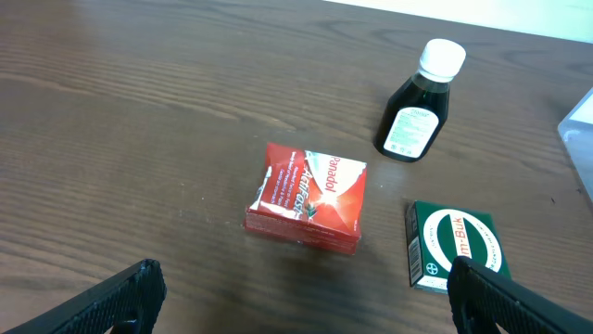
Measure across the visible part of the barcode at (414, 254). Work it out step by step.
Real size ≈ 2.8 cm
Endpoints: (413, 240), (416, 279)
Size in the image = √((416 - 413)² + (279 - 240)²) = 39 px
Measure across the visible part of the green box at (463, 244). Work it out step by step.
Real size ≈ 6.4 cm
Endpoints: (408, 248), (499, 242)
Size in the image = √((499 - 408)² + (248 - 242)²) = 91 px
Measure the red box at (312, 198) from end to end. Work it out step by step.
Real size ≈ 7.5 cm
Endpoints: (261, 186), (360, 209)
Size in the image = √((360 - 261)² + (209 - 186)²) = 102 px
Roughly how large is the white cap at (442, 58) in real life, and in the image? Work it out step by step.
Real size ≈ 3.4 cm
Endpoints: (432, 79), (451, 41)
Size in the image = √((451 - 432)² + (79 - 41)²) = 42 px
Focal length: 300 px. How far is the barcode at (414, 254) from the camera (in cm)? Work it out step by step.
Distance from the camera = focal length × real size / size in the image = 300 × 2.8 / 39 = 21.5 cm
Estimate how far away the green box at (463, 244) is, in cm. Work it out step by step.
Distance from the camera = focal length × real size / size in the image = 300 × 6.4 / 91 = 21.1 cm
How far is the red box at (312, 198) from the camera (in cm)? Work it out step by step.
Distance from the camera = focal length × real size / size in the image = 300 × 7.5 / 102 = 22.1 cm
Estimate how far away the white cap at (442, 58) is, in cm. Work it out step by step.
Distance from the camera = focal length × real size / size in the image = 300 × 3.4 / 42 = 24.3 cm
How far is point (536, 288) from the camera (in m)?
0.227
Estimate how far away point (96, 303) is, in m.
0.064
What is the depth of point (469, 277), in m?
0.085
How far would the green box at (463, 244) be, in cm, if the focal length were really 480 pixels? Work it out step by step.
Distance from the camera = focal length × real size / size in the image = 480 × 6.4 / 91 = 33.8 cm
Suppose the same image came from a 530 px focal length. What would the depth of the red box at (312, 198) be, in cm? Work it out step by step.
Distance from the camera = focal length × real size / size in the image = 530 × 7.5 / 102 = 39.0 cm
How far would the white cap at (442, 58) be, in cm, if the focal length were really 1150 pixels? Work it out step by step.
Distance from the camera = focal length × real size / size in the image = 1150 × 3.4 / 42 = 93.1 cm
